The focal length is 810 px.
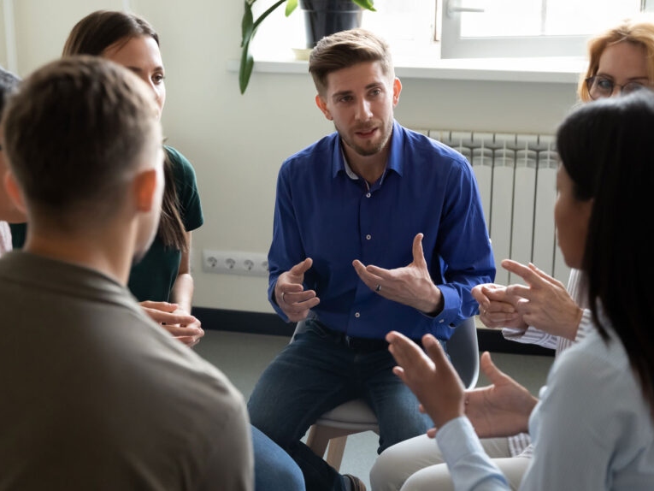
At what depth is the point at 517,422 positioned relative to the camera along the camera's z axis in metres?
1.47

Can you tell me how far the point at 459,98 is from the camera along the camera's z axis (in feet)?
10.7

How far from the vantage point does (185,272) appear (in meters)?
2.19

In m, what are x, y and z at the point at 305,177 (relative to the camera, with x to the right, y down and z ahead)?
(-0.06, -0.19, 2.22)

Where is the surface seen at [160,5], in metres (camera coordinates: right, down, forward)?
(-0.70, -1.00, 3.39)

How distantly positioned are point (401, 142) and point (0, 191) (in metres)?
1.08

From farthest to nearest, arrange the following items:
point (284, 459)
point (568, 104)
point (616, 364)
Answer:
1. point (568, 104)
2. point (284, 459)
3. point (616, 364)

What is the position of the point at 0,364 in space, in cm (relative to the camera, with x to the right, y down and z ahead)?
(-33, 12, 83)

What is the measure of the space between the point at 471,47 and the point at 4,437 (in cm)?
283

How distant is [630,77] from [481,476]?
1.05 meters

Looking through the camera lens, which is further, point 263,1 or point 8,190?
point 263,1

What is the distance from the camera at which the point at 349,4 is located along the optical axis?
10.5 feet

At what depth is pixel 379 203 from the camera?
2.15 metres

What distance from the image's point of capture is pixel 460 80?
3.23 meters

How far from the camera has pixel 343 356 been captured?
2.08m

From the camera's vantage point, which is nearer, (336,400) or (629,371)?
(629,371)

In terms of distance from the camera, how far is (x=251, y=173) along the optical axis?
3484mm

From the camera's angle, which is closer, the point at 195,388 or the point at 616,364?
the point at 195,388

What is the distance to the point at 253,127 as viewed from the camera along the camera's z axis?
344 cm

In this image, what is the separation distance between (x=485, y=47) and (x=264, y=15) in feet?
2.97

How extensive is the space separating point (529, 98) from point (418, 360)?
2187 mm

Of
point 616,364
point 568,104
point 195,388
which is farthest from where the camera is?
point 568,104

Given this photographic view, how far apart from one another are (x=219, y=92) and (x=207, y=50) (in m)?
0.18
